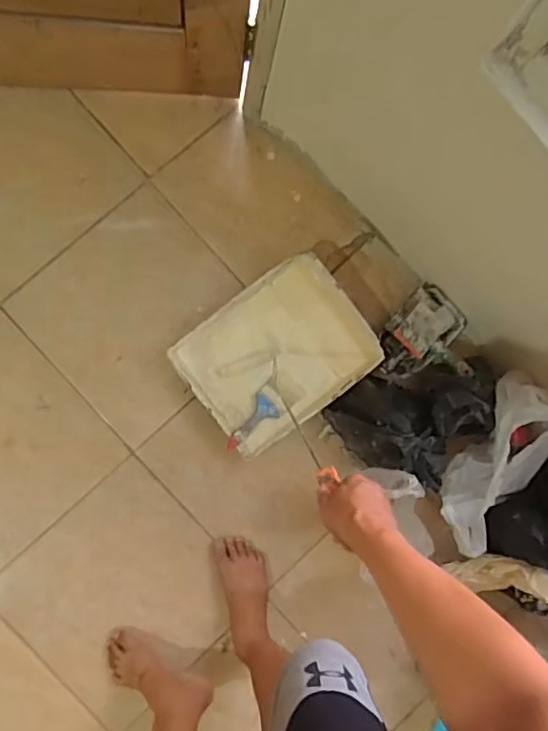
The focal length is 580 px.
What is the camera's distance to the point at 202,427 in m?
1.20

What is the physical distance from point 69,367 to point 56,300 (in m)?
0.14

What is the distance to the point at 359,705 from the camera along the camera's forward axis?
68.2 centimetres

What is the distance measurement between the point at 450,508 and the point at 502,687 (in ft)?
2.36

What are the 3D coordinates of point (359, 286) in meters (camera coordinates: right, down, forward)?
(0.187, -0.172, 1.265)

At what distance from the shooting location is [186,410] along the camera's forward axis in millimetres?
1197

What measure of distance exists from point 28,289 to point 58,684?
0.79 meters

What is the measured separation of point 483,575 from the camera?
1.18 meters

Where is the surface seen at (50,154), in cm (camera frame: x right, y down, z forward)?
(-46.3, -43.8, 119.5)

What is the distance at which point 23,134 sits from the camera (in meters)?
1.19

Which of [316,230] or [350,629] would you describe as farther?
[316,230]

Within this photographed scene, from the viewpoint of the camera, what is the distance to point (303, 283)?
120.6 cm

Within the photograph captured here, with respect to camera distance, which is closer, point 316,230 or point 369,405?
point 369,405

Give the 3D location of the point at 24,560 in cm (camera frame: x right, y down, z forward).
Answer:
(-49.4, 38.5, 114.1)

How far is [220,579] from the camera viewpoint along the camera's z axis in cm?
116.2

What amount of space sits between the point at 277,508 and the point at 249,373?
0.949ft

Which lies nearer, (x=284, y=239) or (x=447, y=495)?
(x=447, y=495)

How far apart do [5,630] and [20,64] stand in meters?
1.11

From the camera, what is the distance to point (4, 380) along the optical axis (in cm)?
114.6

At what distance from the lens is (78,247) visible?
47.09 inches

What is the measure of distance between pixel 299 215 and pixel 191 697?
97.9 centimetres
